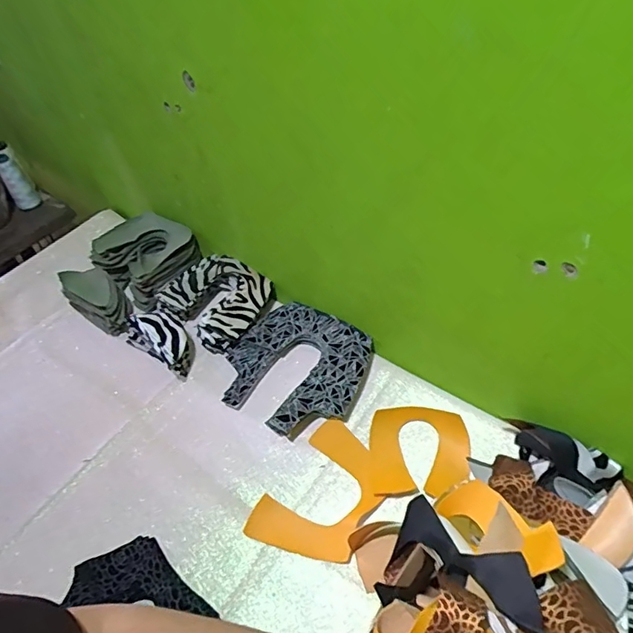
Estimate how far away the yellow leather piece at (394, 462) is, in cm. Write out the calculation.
Edges: (368, 451), (470, 451)
Physical size ≈ 12.5 cm
Size in the image = 470 − 368 = 102 px
Focal length ≈ 500 px
Depth = focal length × physical size / size in the image = 500 × 12.5 / 102 = 61.3 cm
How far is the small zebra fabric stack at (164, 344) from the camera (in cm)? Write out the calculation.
Edges: (130, 316), (193, 359)
Physical size ≈ 11.6 cm
Size in the image = √((193 − 130)² + (359 − 316)²) = 76 px
Depth = focal length × physical size / size in the image = 500 × 11.6 / 76 = 76.3 cm
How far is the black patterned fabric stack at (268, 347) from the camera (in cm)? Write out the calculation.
Edges: (237, 341), (357, 401)
Physical size ≈ 18.9 cm
Size in the image = √((357 − 237)² + (401 − 341)²) = 134 px
Depth = focal length × physical size / size in the image = 500 × 18.9 / 134 = 70.5 cm
